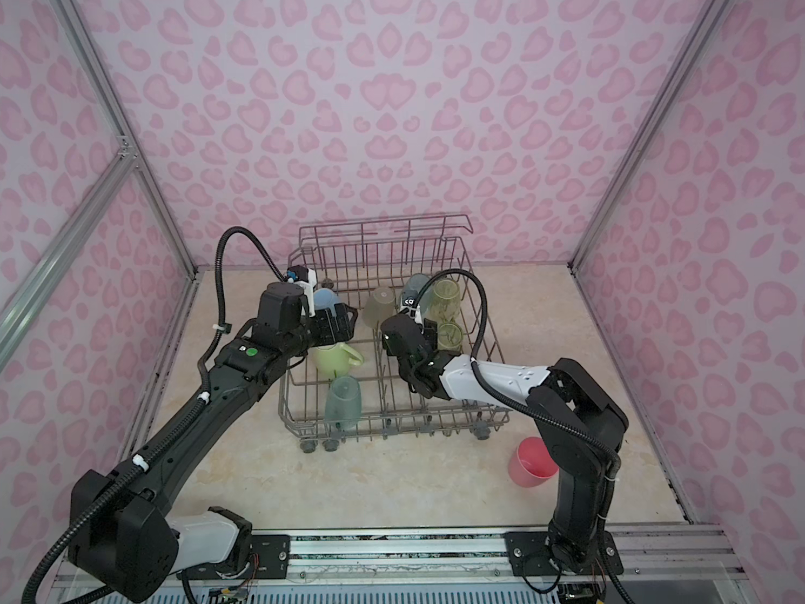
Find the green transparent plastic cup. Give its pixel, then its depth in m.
(445, 302), 1.005 m
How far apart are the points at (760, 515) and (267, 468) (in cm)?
91.2
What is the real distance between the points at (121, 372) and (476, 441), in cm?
82.2
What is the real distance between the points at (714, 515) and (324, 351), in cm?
84.0
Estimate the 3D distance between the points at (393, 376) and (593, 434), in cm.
50.6
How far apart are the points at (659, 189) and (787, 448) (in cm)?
56.8
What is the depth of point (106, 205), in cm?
82.4
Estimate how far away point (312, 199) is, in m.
1.08
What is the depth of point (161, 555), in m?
0.43
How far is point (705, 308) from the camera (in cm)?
81.4
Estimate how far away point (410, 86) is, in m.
0.88
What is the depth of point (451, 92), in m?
0.88
